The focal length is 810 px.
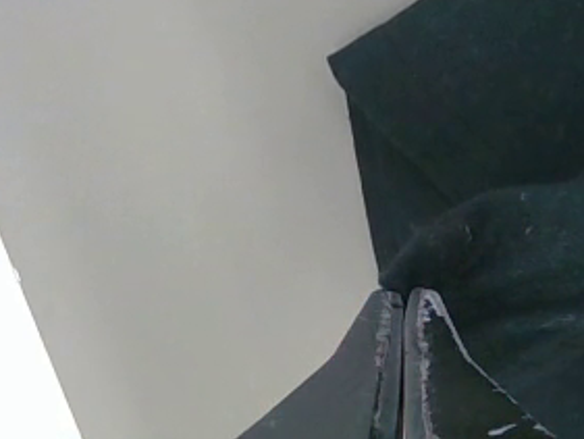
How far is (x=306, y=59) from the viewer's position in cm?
28.4

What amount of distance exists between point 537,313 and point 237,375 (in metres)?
0.129

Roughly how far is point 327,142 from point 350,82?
2.5 cm

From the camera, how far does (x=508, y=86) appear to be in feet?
0.792

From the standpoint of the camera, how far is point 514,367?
247 mm

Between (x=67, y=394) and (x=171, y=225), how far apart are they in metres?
0.102

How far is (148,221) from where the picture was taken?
0.333 meters

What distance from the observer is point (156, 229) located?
1.089 ft

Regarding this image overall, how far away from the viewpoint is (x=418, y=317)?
0.128 m

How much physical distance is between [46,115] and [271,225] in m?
0.120

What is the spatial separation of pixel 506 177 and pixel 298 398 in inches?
6.58

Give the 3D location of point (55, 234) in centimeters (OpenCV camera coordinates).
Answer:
(-10.0, 0.6, 36.4)

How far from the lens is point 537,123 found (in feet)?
0.783

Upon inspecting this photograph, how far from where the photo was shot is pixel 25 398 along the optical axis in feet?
1.456

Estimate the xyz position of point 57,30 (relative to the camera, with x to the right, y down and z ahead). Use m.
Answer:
(-0.096, -0.078, 0.348)

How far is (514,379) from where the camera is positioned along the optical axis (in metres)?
0.249

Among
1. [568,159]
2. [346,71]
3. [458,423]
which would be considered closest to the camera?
[458,423]

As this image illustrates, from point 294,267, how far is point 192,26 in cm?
9.8

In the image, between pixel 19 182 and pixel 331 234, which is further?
pixel 19 182

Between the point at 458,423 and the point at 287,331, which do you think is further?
the point at 287,331

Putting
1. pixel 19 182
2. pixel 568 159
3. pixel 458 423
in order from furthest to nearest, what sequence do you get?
pixel 19 182, pixel 568 159, pixel 458 423

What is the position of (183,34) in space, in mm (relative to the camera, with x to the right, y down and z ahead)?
(-40, -69, 311)
